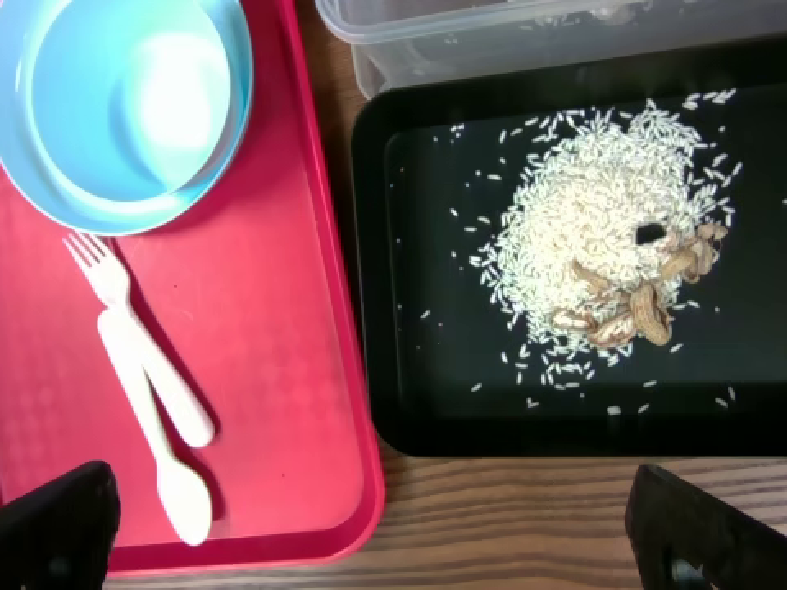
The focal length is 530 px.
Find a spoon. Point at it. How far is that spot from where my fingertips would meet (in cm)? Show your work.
Where the fingertips would meet: pixel (370, 489), depth ≈ 9.5 cm
Spoon: pixel (182, 485), depth ≈ 33.3 cm
Ahead = object depth - fingertip depth = 33.3 - 9.5 = 23.8 cm
Right of the fingertips ≈ -11.9 cm
Down from the fingertips ≈ 8.6 cm
Total distance = sqrt(ahead^2 + right^2 + down^2) = sqrt(23.8^2 + (-11.9)^2 + 8.6^2) = 28.0 cm
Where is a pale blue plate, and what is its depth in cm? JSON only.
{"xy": [109, 187], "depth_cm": 32.4}
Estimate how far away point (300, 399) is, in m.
0.323
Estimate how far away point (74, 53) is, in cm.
32.0
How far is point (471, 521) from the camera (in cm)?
30.8
